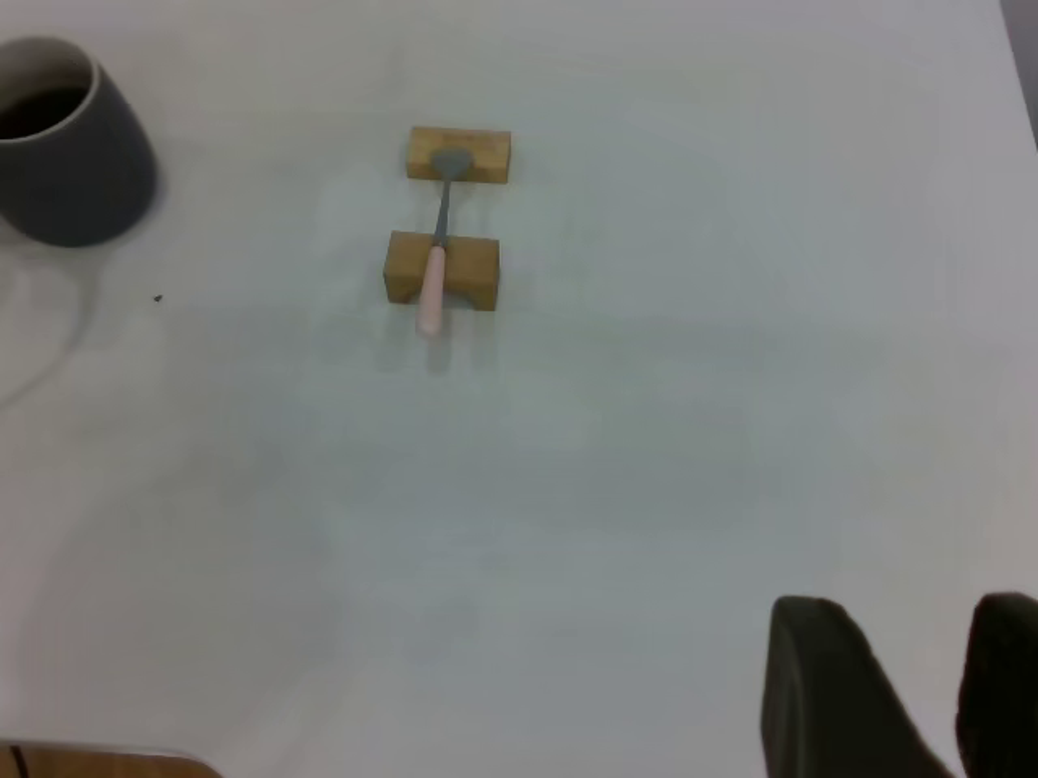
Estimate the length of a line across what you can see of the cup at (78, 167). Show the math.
Physical size ≈ 10.4 cm
Edges: (78, 47), (78, 245)
Size in the image = 245 − 47 = 198 px
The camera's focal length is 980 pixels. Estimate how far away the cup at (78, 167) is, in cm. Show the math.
Distance = focal length × physical size ÷ size in the image = 980 × 10.4 ÷ 198 = 51.5 cm
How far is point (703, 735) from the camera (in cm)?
44.0
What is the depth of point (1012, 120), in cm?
62.9
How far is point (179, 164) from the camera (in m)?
0.60
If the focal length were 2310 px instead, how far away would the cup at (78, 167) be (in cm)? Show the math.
Distance = focal length × physical size ÷ size in the image = 2310 × 10.4 ÷ 198 = 121.3 cm
